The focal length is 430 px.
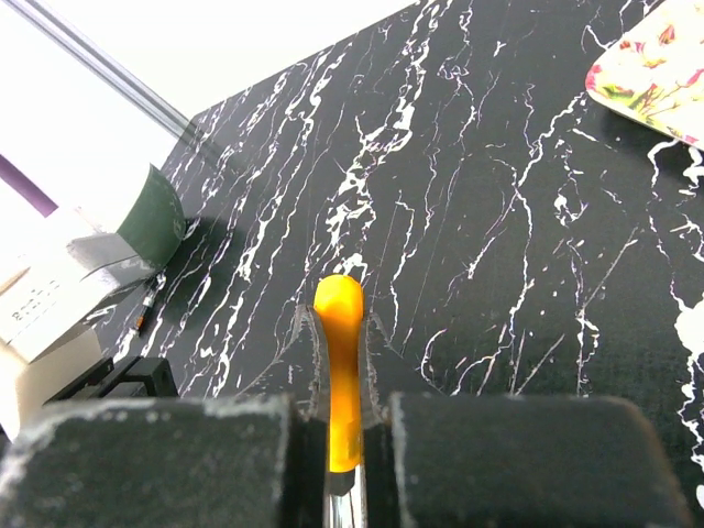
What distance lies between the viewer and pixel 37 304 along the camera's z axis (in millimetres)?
140

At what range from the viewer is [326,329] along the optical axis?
0.129 metres

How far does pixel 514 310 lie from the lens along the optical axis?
0.677ft

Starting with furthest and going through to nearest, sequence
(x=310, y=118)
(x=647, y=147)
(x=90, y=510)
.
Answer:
1. (x=310, y=118)
2. (x=647, y=147)
3. (x=90, y=510)

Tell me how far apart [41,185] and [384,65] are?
541 mm

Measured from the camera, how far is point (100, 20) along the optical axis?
0.625 metres

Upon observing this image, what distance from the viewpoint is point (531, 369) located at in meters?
0.187

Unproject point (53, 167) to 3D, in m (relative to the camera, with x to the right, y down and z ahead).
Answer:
(-0.455, -0.152, 0.639)

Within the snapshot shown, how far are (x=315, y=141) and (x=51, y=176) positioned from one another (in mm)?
467

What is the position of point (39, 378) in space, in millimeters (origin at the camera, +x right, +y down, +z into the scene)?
(-111, 39, 149)

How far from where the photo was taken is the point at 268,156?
47.3 cm

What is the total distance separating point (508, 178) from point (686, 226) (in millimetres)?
94

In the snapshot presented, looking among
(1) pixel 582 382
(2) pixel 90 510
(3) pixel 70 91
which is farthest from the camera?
(3) pixel 70 91

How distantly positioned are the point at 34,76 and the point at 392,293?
682mm

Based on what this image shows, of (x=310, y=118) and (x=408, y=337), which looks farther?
(x=310, y=118)

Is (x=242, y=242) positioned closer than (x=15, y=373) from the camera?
No

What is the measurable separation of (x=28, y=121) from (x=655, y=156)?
763mm

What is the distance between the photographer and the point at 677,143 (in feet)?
0.651

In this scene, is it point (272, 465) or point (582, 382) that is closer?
point (272, 465)

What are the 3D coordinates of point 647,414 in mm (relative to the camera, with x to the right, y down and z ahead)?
(106, 53, 155)

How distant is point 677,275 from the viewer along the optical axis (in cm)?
17.1

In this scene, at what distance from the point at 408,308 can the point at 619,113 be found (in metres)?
0.153

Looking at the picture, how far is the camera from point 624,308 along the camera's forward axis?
0.177 metres
